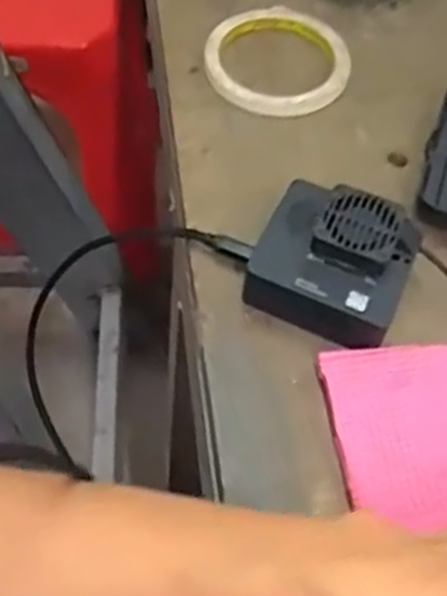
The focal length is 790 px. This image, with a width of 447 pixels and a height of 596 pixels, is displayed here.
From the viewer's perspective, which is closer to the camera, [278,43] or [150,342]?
[278,43]

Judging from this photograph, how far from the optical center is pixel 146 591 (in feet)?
0.97

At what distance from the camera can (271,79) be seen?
1.724ft

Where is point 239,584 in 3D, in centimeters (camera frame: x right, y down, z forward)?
(0.5, 9.9, 29.0)

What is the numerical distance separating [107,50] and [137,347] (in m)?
0.44

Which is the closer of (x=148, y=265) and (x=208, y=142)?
(x=208, y=142)

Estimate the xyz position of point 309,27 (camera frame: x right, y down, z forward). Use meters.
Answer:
(0.061, -0.191, 0.551)

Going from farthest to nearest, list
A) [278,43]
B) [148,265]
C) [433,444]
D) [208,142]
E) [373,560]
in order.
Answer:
1. [148,265]
2. [278,43]
3. [208,142]
4. [433,444]
5. [373,560]

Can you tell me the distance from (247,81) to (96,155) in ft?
1.96

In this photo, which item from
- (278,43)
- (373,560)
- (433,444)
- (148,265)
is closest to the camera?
(373,560)

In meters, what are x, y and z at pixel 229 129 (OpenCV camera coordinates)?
(0.004, -0.109, 0.506)

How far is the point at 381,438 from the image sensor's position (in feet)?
1.31

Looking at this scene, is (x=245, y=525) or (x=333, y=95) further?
(x=333, y=95)

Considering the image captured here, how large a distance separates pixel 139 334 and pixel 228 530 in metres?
0.86

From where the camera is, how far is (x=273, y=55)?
0.54m

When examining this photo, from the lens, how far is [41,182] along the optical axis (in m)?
0.86

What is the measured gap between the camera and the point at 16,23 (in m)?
1.04

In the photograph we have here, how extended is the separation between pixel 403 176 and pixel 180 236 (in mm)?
150

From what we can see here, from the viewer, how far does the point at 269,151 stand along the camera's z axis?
0.50 metres

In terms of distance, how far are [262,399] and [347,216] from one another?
10.5 centimetres

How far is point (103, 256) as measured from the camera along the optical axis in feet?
3.26

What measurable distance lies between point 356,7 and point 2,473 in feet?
1.38

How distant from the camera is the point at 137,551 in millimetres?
300
